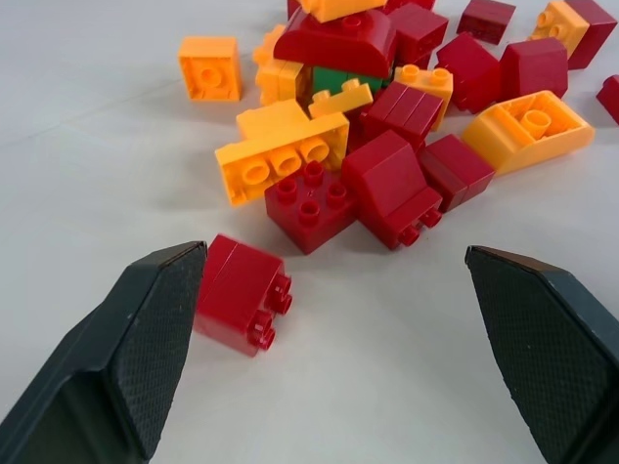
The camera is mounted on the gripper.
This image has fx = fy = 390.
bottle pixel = no bottle visible
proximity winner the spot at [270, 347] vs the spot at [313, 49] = spot at [270, 347]
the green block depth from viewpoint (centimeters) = 20.3
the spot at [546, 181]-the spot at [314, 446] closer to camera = spot at [314, 446]
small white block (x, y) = not in frame
